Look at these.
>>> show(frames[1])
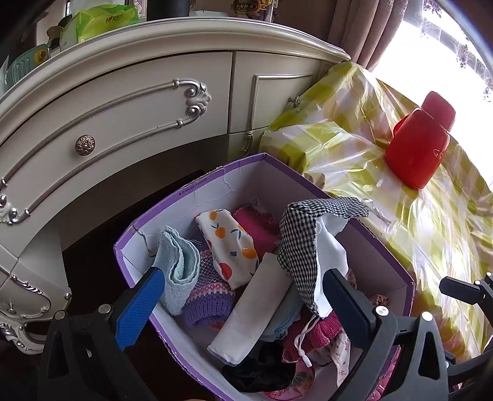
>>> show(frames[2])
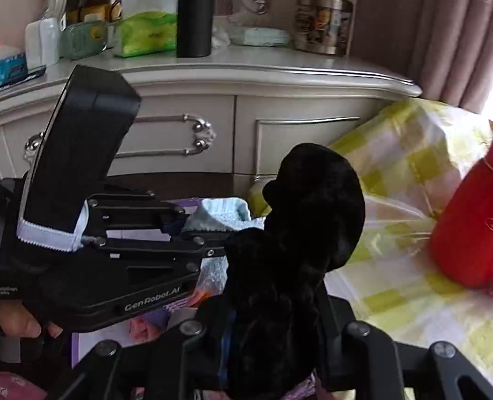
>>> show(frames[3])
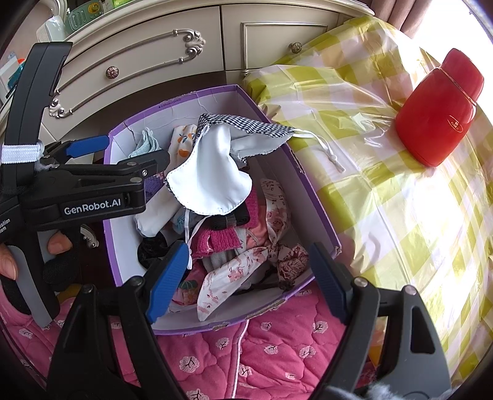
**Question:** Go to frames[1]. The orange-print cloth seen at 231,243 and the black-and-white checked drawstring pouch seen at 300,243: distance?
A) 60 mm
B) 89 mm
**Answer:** B) 89 mm

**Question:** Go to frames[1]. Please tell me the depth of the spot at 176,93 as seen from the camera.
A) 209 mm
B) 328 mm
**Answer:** A) 209 mm

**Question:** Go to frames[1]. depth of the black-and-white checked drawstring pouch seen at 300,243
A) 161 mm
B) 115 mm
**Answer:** A) 161 mm

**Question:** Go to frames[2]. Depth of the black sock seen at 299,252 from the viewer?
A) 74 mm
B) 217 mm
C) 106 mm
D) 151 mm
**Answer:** C) 106 mm

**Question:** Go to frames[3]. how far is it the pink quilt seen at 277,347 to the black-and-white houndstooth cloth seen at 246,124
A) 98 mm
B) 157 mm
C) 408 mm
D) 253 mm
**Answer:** D) 253 mm

